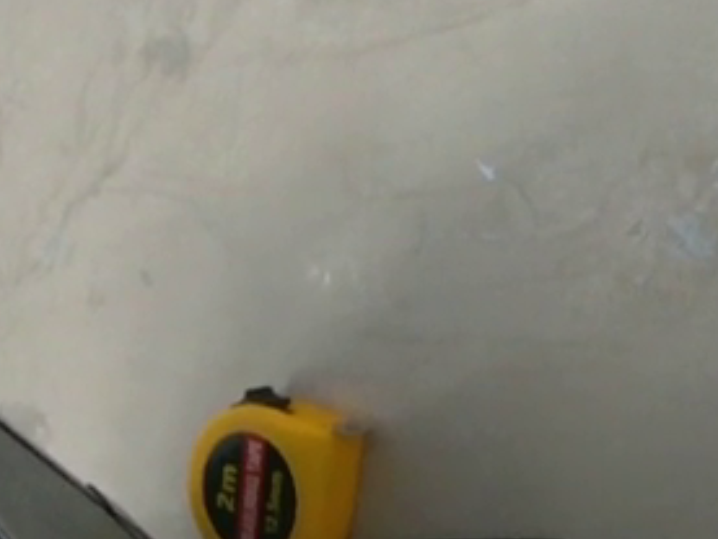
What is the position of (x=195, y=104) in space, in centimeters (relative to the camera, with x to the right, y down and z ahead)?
(-5.3, -5.6, 40.5)

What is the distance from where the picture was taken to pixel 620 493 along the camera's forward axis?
12.06 inches

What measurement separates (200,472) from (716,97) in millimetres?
205

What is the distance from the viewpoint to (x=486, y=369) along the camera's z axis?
33.4 centimetres

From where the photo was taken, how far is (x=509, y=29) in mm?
326

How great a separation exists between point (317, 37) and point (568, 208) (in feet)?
0.35

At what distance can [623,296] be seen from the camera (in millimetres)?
305

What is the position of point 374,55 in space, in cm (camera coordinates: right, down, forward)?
(0.6, -6.6, 35.6)

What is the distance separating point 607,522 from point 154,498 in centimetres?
18.2

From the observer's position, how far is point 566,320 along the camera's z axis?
1.038 ft

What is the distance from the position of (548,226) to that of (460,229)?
0.099 feet

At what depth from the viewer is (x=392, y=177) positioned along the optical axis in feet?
1.16

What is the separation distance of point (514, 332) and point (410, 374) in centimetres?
4.0

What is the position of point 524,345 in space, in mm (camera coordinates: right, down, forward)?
(49, 22, 325)

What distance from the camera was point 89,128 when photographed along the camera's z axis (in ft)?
1.44

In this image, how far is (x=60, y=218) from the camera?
1.479 feet

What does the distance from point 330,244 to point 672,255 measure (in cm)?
11.8

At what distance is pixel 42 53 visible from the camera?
453 millimetres
